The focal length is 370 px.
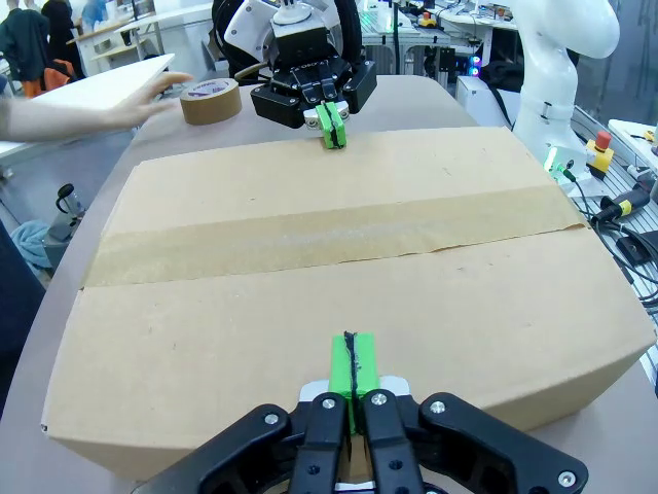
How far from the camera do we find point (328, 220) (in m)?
0.237

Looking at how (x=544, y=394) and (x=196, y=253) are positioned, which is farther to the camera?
(x=196, y=253)

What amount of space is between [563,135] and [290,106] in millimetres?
587

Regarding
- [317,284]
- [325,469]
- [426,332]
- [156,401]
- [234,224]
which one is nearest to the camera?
[325,469]

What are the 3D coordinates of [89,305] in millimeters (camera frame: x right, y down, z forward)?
(-144, 32, 193)

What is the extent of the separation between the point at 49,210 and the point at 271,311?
64.48 inches

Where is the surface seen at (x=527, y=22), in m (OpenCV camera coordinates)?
(0.367, -0.419, 0.516)

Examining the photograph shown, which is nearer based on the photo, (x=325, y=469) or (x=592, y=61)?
(x=325, y=469)

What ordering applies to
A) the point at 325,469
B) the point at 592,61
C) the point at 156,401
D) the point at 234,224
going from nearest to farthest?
the point at 325,469 < the point at 156,401 < the point at 234,224 < the point at 592,61

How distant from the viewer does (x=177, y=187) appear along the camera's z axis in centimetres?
27.6

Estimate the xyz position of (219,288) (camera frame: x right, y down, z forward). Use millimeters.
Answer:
(-60, 21, 200)

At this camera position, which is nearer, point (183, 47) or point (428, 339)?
point (428, 339)

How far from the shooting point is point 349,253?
215 mm

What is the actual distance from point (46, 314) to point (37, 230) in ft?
4.794

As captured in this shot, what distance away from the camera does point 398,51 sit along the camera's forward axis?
5.579 ft

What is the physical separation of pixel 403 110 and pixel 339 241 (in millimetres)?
455

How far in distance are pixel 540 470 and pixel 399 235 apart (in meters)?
0.169

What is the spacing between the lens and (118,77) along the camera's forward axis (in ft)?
3.329

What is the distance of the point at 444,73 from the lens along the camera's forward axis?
6.432 feet

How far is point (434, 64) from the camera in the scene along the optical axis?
1.939 meters

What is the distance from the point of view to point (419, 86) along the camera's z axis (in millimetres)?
678

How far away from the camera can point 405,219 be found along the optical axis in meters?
0.235

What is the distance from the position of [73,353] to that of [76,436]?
5.1 centimetres
